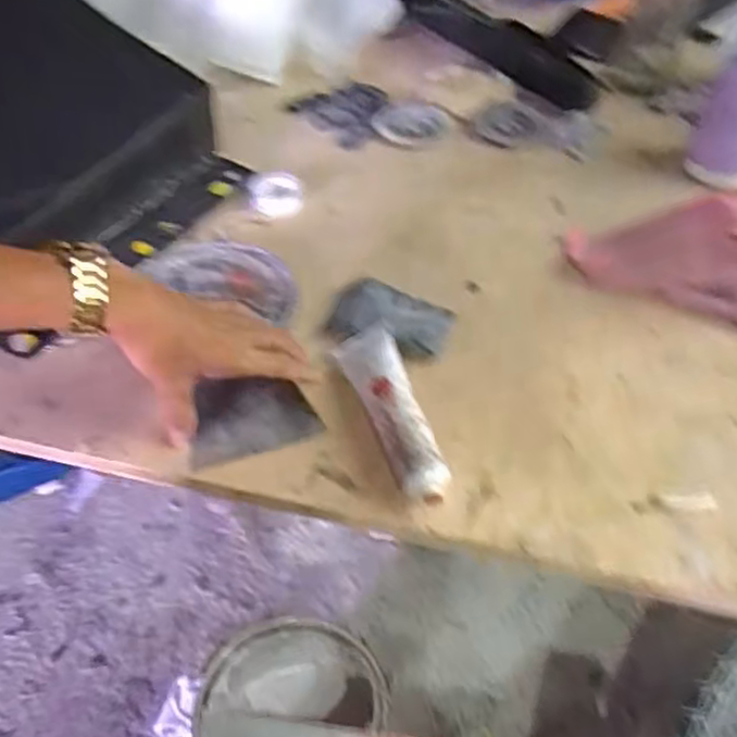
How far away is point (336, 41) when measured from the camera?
103.1cm

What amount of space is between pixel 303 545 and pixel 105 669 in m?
0.270

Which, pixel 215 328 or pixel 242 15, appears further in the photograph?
pixel 242 15

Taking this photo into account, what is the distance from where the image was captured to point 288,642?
25.83 inches

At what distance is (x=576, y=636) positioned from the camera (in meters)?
0.870

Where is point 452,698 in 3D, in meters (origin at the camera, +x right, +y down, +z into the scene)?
(0.096, 0.374, 0.809)

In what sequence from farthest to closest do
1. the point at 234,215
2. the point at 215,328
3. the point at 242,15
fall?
1. the point at 242,15
2. the point at 234,215
3. the point at 215,328

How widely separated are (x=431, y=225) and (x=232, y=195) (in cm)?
21.0

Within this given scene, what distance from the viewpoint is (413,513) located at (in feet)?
1.721

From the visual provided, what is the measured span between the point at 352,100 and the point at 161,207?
0.307 metres

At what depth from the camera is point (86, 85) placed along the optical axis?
789 mm

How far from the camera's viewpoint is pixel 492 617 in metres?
0.890

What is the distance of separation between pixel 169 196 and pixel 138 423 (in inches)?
11.38

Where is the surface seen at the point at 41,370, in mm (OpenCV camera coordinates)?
(-268, 3, 621)

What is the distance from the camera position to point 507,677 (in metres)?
0.831

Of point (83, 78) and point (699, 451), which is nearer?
point (699, 451)

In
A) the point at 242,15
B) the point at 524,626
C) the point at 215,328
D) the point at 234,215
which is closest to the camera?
the point at 215,328

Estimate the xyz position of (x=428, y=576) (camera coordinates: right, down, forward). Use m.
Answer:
(0.078, 0.267, 0.923)

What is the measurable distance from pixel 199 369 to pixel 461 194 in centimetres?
39.2

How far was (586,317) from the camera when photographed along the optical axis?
67.8 centimetres

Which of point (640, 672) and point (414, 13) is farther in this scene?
point (414, 13)

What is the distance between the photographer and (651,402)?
60.3 cm

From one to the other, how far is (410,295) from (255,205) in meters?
0.211
